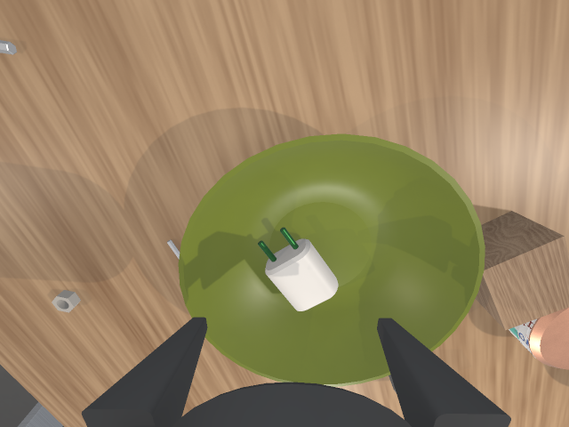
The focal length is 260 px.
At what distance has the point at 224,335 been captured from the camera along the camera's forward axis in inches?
7.30

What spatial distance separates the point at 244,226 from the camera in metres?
0.185

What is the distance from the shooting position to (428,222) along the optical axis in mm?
167

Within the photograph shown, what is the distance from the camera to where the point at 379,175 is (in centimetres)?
15.9

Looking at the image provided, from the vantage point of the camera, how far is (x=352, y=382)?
0.192 meters

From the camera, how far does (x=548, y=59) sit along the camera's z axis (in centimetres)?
15.3

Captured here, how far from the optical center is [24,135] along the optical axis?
0.579ft

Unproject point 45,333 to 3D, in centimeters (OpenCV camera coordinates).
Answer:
(-22.8, 11.4, 24.8)

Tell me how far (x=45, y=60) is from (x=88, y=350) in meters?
0.253

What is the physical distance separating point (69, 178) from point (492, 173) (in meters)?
0.300

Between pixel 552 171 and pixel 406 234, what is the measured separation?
0.353 feet

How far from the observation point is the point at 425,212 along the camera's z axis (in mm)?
163

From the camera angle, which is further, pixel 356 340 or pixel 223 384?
pixel 223 384

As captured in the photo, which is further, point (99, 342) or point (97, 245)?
point (99, 342)

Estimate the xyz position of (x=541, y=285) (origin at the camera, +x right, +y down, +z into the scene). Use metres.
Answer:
(0.166, 0.046, 0.168)

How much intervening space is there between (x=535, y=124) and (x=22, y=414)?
2509mm
